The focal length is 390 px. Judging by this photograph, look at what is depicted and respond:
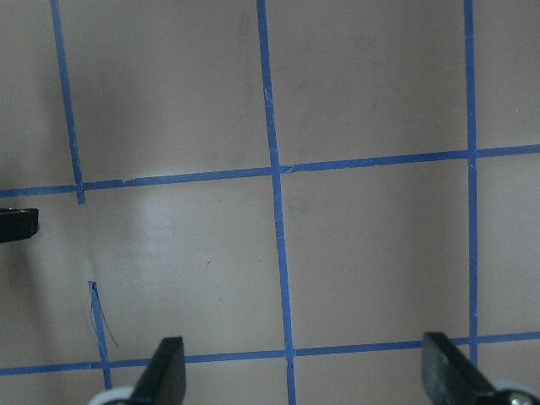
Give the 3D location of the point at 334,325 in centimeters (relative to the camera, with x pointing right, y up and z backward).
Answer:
(8.4, -16.0, -51.5)

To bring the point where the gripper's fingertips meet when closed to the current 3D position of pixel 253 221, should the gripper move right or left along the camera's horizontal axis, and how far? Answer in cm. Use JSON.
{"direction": "left", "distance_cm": 3.4}

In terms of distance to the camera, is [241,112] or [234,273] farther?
[234,273]

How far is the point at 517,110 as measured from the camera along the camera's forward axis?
0.466 metres

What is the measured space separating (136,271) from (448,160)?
417 millimetres

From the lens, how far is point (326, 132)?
0.476 m

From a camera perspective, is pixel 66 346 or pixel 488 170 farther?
pixel 66 346

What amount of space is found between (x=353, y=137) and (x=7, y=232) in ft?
1.284

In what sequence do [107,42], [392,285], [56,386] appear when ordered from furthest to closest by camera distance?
[56,386] > [392,285] > [107,42]

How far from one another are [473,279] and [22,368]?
0.615m

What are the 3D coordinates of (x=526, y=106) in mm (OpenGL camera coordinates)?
(304, 116, -465)

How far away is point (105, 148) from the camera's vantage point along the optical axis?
0.484 meters

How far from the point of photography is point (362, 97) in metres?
0.468

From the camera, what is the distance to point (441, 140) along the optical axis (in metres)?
0.474

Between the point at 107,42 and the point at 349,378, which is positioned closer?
the point at 107,42

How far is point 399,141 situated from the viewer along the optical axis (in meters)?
0.475

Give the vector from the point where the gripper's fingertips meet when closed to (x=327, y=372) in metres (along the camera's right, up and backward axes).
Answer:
(0.064, -0.169, -0.367)

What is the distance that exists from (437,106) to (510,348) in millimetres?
333

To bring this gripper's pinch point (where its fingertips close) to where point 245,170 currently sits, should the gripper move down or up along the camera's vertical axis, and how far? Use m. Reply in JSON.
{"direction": "up", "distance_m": 0.100}

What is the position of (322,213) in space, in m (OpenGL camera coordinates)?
(0.065, -0.011, -0.492)

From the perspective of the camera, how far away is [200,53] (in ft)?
1.521

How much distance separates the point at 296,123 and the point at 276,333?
0.274 meters

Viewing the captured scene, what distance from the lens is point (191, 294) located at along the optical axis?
0.513 metres

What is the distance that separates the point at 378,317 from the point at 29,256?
1.518 feet

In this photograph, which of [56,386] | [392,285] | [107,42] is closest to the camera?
[107,42]

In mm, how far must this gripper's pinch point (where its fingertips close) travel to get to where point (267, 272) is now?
347

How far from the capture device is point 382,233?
1.621 ft
